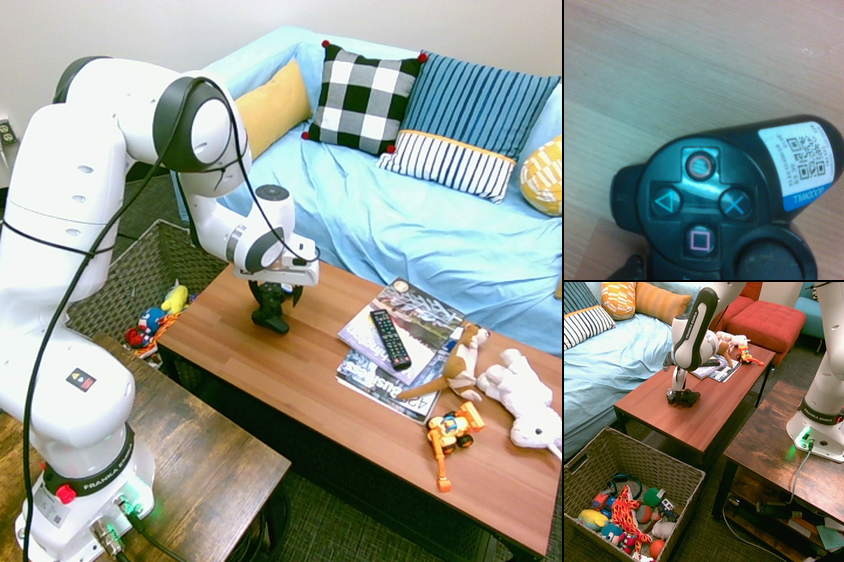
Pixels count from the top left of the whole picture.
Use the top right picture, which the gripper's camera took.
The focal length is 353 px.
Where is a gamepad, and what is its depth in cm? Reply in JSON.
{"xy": [722, 204], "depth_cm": 11.8}
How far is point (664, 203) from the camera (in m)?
0.121
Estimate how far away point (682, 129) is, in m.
0.165
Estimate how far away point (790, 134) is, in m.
0.131
